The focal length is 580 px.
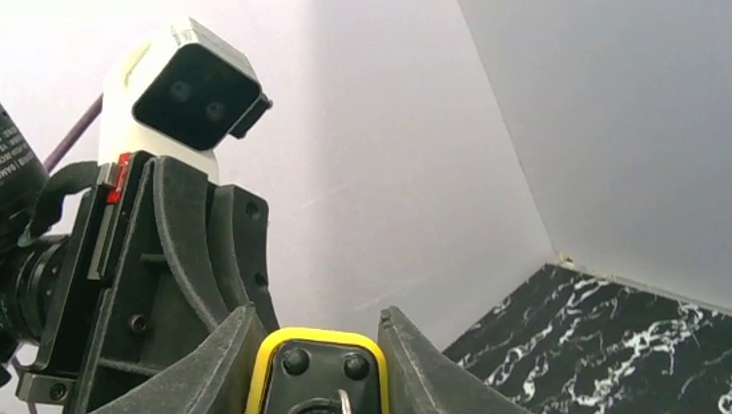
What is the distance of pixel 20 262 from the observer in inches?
9.56

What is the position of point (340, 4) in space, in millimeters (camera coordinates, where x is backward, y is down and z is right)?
(-808, -275, -38)

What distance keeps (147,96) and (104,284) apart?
7.4cm

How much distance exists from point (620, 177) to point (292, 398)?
79.7 centimetres

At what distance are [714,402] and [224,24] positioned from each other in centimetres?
72.8

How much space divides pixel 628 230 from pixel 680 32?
0.313 meters

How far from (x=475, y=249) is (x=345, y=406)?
2.931 ft

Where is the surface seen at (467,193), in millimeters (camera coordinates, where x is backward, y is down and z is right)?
(-957, -20, 163)

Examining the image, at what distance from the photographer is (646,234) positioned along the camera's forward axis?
837mm

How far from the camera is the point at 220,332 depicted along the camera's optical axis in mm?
121

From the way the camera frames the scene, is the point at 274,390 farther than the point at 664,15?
No

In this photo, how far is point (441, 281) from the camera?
95.6cm

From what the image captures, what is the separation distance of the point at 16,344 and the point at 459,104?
75.9cm

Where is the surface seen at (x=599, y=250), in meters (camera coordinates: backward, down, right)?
(-0.937, 0.071, 0.368)

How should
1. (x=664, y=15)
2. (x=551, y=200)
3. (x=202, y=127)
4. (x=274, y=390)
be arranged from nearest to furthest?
(x=274, y=390), (x=202, y=127), (x=664, y=15), (x=551, y=200)

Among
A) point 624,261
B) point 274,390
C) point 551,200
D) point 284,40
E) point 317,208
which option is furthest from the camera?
point 551,200

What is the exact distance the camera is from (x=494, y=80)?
93.5 cm

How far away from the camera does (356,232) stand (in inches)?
34.28

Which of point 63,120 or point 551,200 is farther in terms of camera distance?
point 551,200

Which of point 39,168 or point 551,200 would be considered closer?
point 39,168

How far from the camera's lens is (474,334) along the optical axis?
0.933 m

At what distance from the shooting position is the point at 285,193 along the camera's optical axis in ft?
2.656

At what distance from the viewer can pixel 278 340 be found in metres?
0.118
